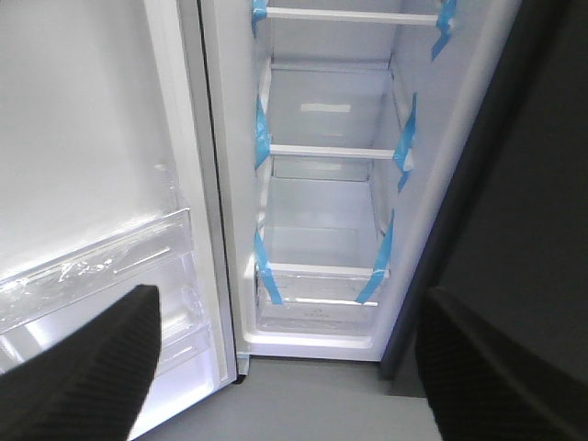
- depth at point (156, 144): 554 mm
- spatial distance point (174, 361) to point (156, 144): 416 mm
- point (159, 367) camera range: 767 mm
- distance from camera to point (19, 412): 62 mm
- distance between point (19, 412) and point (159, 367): 770 mm
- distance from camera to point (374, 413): 1125 mm
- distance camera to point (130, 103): 505 mm
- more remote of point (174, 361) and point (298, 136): point (298, 136)
